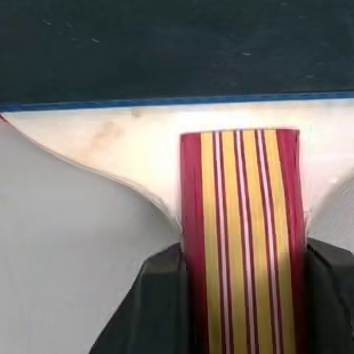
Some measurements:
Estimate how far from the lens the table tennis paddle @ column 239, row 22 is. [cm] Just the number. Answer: 10.5
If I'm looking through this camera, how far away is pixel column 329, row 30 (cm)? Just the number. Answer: 10.4
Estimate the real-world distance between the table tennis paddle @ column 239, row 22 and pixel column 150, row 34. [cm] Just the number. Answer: 2.0
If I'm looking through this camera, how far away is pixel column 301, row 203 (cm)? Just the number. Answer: 9.0
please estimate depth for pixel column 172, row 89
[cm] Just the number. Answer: 10.2
